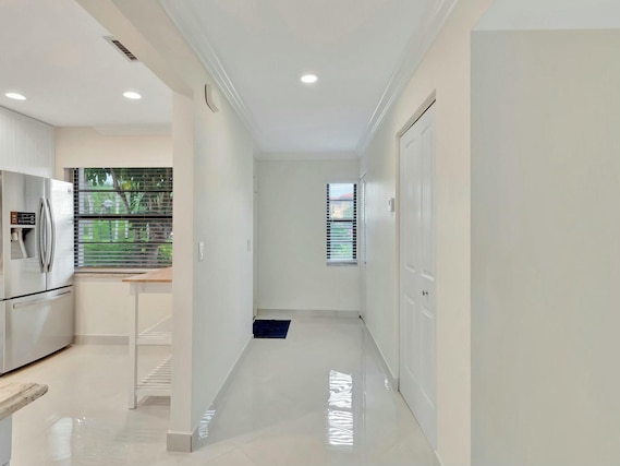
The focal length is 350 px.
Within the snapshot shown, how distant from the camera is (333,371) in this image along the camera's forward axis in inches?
134

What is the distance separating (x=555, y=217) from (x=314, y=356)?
2.85 metres

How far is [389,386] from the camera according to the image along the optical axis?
3061 millimetres

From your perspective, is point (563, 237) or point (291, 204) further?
point (291, 204)

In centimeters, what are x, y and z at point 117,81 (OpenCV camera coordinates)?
(-158, -124, 284)

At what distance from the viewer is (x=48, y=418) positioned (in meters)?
2.52

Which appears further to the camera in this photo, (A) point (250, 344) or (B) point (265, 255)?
(B) point (265, 255)

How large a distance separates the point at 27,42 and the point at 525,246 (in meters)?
3.13

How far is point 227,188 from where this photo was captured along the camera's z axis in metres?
2.98

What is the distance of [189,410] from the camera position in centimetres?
214

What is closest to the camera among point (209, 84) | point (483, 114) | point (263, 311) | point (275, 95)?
point (483, 114)

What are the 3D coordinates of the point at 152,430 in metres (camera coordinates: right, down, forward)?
(-1.08, 1.35, 2.38)

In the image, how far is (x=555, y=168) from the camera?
1.56 meters

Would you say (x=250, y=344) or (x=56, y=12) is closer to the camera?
(x=56, y=12)

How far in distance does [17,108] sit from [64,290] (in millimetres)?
1968

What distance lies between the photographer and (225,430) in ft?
7.76

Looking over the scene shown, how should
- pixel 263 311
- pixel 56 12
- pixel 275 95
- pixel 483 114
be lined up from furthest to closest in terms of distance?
pixel 263 311 > pixel 275 95 > pixel 56 12 > pixel 483 114

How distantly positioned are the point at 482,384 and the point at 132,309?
2387 mm

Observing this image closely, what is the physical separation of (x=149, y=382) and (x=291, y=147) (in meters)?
3.47

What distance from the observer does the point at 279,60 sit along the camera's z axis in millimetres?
2433

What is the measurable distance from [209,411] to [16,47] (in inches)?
111

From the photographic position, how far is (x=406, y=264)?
2.82 meters

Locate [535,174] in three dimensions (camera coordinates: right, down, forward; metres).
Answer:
(0.99, -0.26, 1.56)
